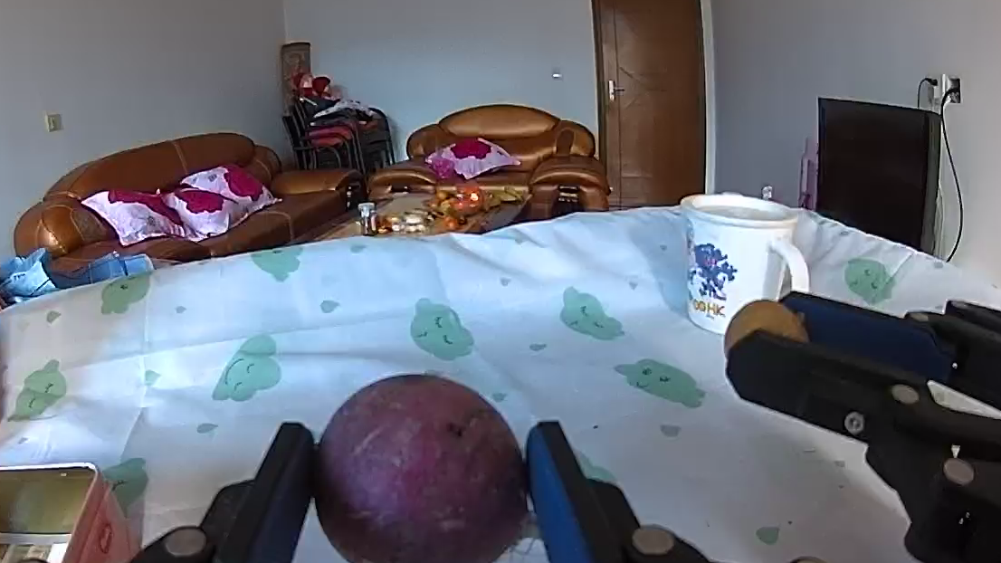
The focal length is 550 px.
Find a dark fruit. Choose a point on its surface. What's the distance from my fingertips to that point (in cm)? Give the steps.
Where the fingertips would meet: pixel (419, 439), depth ≈ 13.1 cm
Dark fruit: pixel (423, 470), depth ≈ 9.9 cm
Ahead = object depth - fingertip depth = 9.9 - 13.1 = -3.2 cm
Right of the fingertips ≈ 0.1 cm
Down from the fingertips ≈ -0.2 cm
Total distance = √(ahead² + right² + down²) = √((-3.2)² + 0.1² + (-0.2)²) = 3.2 cm
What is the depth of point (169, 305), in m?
0.406
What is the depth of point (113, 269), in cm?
142.3
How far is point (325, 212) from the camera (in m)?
3.169
